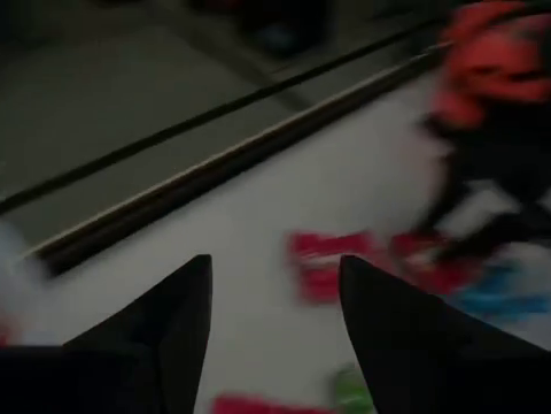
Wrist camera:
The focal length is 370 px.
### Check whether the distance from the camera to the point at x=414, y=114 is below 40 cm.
No.

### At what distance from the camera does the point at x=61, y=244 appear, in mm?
Maybe 299 mm.

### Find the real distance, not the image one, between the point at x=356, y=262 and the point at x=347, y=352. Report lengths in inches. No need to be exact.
Estimated: 8 in.

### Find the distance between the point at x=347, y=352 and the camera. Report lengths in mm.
288 mm.

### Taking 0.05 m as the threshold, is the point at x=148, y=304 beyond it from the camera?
Yes.

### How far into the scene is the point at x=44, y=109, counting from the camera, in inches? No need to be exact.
68 in or so.

